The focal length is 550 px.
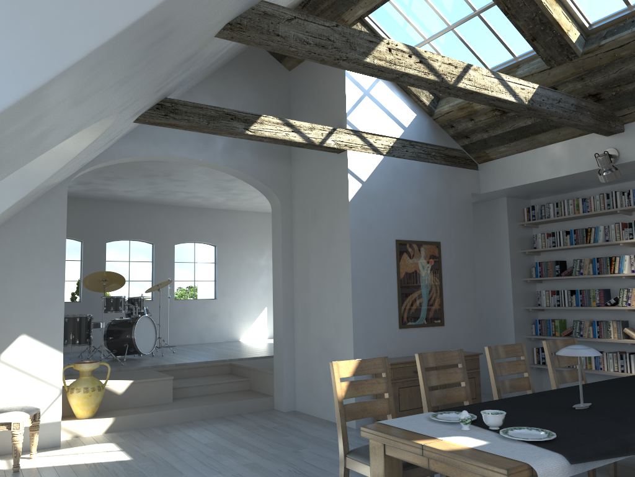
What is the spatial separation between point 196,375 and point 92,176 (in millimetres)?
3646

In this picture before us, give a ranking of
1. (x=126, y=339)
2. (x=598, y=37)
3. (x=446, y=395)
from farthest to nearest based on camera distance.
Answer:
(x=126, y=339) > (x=598, y=37) > (x=446, y=395)

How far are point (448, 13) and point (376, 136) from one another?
1540 mm

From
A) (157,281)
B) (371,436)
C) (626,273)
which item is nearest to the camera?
(371,436)

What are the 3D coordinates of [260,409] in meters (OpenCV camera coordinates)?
(-0.73, 2.18, 7.03)

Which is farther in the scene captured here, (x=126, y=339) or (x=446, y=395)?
(x=126, y=339)

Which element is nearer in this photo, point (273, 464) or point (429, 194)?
point (273, 464)

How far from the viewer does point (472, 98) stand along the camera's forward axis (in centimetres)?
476

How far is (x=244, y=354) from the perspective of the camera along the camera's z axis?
9.20 m

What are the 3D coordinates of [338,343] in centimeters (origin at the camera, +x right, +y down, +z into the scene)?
(24, 120, 629)

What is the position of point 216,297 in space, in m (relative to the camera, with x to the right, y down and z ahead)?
(-2.22, 1.30, 12.09)

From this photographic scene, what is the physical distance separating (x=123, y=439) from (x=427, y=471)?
12.3ft

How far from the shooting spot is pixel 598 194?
283 inches

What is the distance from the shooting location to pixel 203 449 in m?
5.25

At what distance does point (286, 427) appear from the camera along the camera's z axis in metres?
6.09

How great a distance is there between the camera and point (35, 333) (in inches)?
217

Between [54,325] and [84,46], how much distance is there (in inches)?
181

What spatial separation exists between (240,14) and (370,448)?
2.67m

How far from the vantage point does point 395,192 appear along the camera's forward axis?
6.62m

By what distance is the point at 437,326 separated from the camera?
266 inches

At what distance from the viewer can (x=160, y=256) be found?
1147 cm

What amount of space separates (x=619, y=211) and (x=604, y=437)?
4887 millimetres

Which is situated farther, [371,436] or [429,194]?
[429,194]
